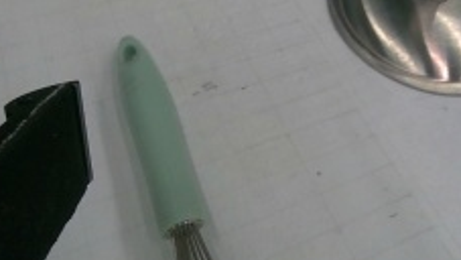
Input: Could you tell me the width of the mint-green handle? Use a full sentence.
Output: Side to side, the width of the mint-green handle is about 2.5 cm.
